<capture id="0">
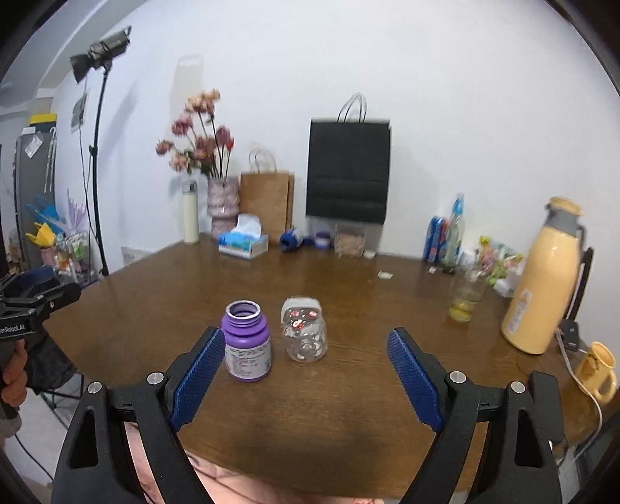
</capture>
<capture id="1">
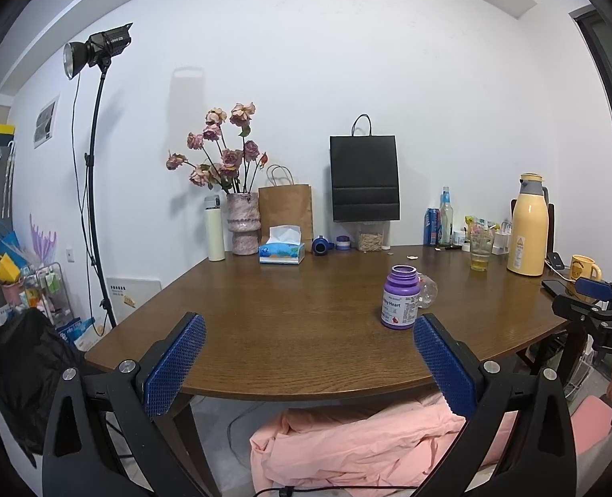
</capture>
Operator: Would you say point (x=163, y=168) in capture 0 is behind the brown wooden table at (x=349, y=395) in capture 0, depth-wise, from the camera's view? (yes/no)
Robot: yes
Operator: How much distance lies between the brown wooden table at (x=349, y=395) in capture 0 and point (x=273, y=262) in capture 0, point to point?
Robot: 47.9 cm
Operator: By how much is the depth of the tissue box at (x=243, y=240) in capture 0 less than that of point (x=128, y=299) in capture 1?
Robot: 38.7 cm
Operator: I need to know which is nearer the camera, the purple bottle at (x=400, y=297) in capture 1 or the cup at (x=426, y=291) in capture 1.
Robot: the purple bottle
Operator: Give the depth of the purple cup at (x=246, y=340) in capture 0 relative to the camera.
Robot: 25.6 cm
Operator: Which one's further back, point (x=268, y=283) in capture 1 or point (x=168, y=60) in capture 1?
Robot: point (x=168, y=60) in capture 1
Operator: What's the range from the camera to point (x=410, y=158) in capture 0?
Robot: 69.8 cm
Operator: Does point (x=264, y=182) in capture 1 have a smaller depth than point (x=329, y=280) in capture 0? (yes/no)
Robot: no
